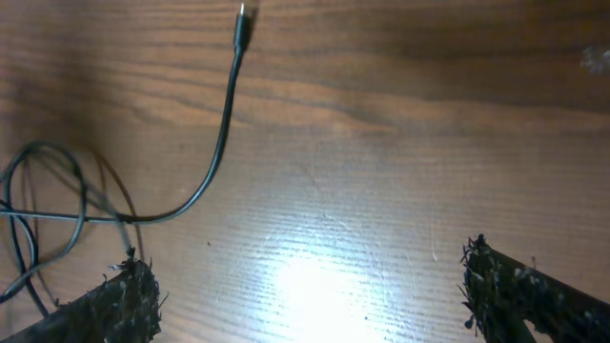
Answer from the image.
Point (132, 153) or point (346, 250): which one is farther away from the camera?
point (132, 153)
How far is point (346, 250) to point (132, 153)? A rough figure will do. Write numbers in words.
nineteen centimetres
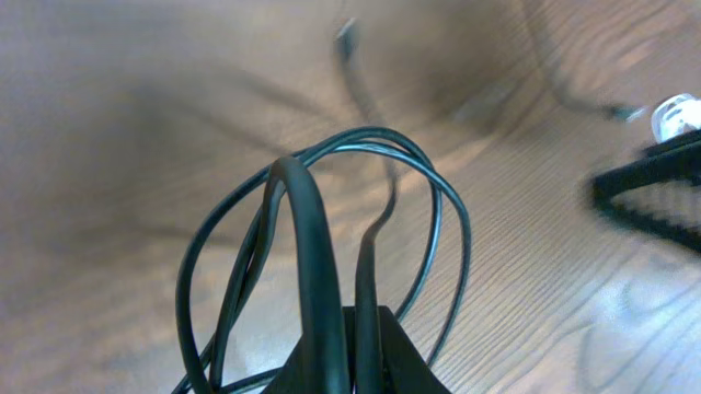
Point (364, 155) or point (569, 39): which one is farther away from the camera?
point (569, 39)
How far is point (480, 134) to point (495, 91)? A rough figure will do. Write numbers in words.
six centimetres
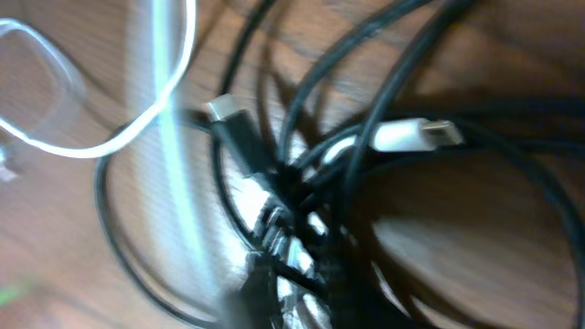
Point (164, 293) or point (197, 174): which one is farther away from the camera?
point (164, 293)
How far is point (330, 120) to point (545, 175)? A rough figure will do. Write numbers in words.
six centimetres
